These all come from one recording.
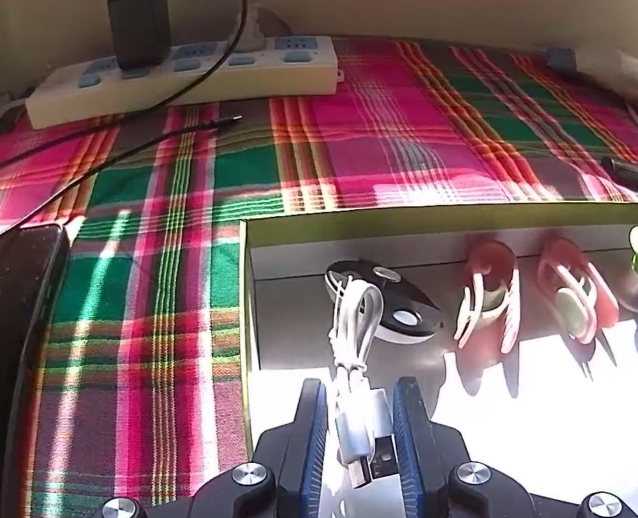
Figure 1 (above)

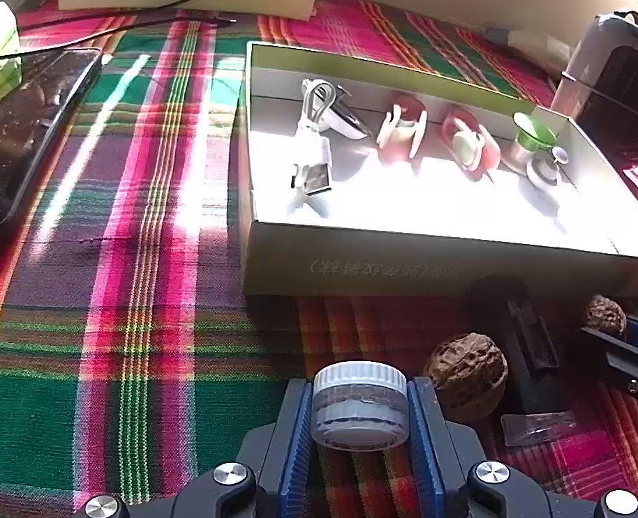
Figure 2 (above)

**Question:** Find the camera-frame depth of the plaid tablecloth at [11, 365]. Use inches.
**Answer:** 4.5 inches

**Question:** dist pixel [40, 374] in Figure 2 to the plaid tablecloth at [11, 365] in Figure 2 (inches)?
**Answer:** 0.5 inches

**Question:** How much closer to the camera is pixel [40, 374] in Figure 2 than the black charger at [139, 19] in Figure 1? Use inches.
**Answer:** 5.9 inches

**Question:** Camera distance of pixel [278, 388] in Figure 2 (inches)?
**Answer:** 5.3 inches

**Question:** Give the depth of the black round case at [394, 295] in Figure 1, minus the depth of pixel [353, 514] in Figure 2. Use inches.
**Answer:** 1.6 inches

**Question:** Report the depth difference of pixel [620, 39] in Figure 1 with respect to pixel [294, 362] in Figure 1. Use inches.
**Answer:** 10.0 inches

